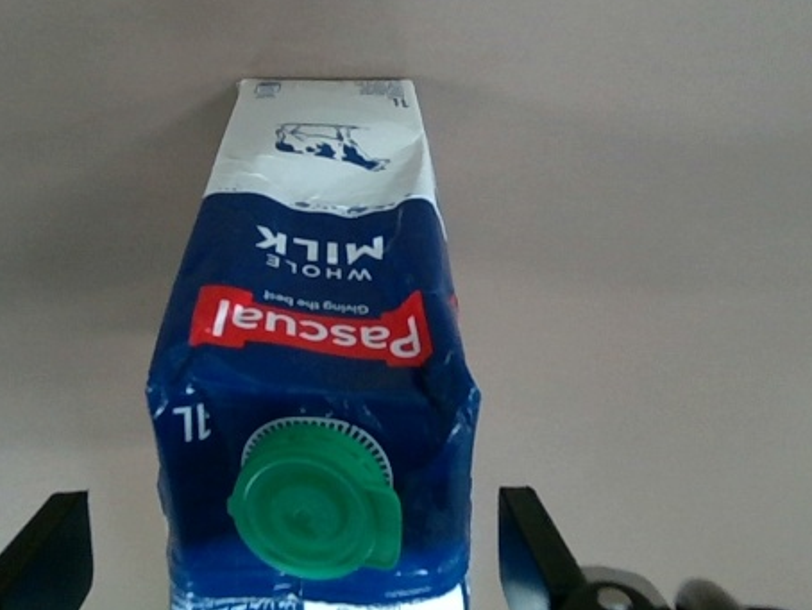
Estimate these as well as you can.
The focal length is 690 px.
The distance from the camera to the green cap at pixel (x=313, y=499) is 13 cm.
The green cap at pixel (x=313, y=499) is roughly 3 cm across.
